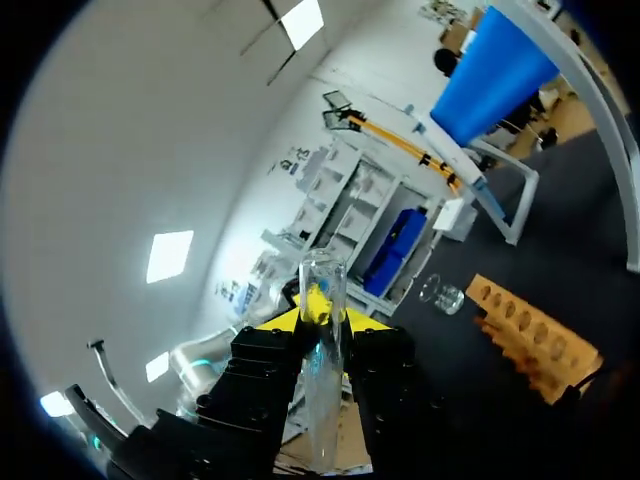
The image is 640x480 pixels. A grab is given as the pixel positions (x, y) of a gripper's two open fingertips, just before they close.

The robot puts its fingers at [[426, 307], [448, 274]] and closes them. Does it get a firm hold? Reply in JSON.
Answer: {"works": true}

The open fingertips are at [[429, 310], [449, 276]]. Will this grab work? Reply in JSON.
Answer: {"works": true}

